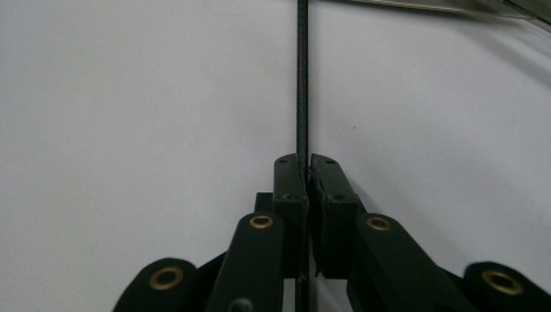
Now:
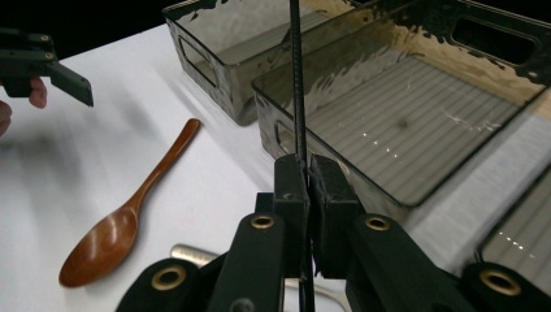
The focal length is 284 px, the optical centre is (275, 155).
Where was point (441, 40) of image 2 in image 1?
out of view
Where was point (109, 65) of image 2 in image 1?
out of view
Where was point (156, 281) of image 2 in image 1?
on the gripper
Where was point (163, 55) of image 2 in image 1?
out of view
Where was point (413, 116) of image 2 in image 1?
out of view
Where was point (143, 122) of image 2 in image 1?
out of view
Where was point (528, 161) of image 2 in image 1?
out of view
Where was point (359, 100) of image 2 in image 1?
out of view
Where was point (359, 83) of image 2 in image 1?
out of view
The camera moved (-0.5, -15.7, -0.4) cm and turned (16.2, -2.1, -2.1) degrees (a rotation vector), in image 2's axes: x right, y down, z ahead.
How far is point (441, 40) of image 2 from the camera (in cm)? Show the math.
Same point in image 1: out of view, so can't triangulate
Depth by eye: about 33.7 cm
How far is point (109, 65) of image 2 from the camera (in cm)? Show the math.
Same point in image 1: out of view, so can't triangulate
Depth by eye: about 40.3 cm
